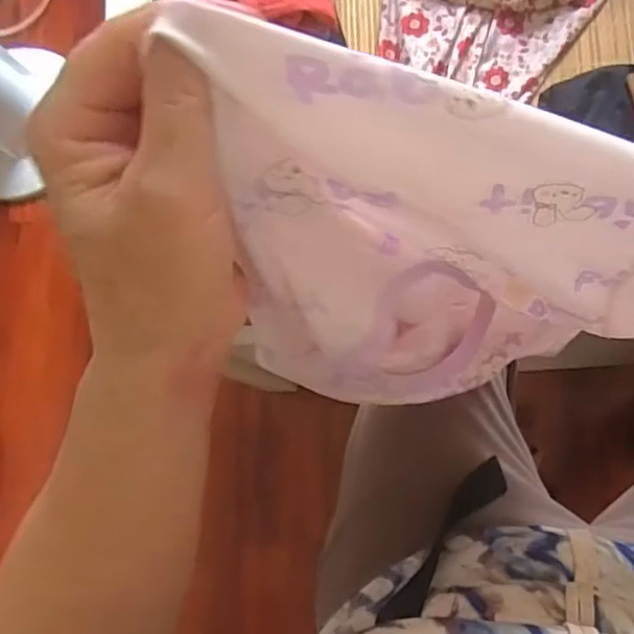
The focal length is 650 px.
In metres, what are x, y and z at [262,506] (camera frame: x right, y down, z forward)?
(-0.079, 0.318, 1.108)

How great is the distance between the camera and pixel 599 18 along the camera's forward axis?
710mm

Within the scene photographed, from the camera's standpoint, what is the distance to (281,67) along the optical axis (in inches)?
8.92

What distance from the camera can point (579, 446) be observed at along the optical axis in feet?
3.25

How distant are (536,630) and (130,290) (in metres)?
0.25

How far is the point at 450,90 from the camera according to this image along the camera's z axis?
0.23 m

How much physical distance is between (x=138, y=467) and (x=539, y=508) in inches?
13.56

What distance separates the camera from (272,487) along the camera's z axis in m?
1.11

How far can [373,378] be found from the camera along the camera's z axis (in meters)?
0.37

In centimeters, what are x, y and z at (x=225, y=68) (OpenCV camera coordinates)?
(-2.6, -7.8, 22.4)

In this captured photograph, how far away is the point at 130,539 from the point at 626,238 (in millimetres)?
260

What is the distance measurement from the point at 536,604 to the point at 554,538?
8.5 cm

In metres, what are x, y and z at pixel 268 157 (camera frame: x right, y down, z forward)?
(-0.014, -0.055, 0.244)

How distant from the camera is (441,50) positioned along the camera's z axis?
0.72 m

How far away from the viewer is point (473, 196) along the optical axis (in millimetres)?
264

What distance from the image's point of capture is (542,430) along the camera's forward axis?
1.01 meters
